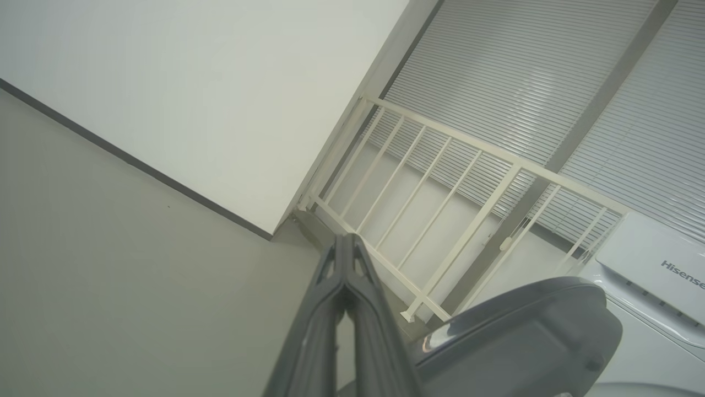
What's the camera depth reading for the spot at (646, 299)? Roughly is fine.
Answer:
Approx. 14 inches
